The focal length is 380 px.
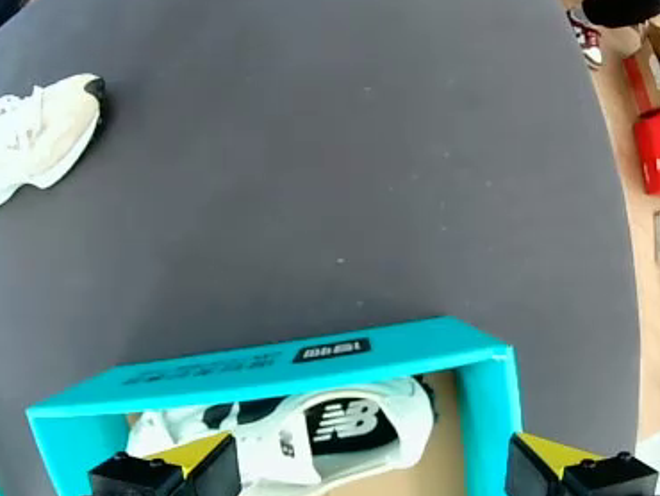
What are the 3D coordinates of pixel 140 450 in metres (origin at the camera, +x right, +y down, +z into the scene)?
(-0.177, 0.172, 0.272)

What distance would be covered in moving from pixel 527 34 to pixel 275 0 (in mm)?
290

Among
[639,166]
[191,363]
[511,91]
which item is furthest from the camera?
[639,166]

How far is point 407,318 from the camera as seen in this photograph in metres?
0.337

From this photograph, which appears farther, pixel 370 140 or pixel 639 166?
pixel 639 166

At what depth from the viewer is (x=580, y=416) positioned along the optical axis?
317 mm

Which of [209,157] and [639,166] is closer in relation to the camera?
[209,157]

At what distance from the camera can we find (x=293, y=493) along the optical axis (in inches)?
9.00

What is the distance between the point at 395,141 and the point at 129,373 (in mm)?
333

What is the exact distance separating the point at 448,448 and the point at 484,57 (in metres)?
0.413

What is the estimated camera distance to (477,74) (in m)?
0.348

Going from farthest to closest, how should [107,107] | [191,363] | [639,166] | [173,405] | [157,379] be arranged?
1. [639,166]
2. [107,107]
3. [191,363]
4. [157,379]
5. [173,405]

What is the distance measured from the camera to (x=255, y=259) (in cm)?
35.0

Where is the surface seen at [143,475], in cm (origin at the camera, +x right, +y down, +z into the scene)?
(-4.5, 4.9, 6.7)

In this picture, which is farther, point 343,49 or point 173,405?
point 343,49

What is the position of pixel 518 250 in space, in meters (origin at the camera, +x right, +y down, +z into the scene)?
(0.181, -0.001, 0.334)

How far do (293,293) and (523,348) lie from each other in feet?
0.760

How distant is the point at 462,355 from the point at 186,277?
269 millimetres

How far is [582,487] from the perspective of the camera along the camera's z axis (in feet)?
0.175

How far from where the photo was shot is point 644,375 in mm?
1003

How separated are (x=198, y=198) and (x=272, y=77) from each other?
14.3cm

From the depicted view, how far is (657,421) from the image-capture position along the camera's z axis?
0.984 metres

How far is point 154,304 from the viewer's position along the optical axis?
35.4 centimetres
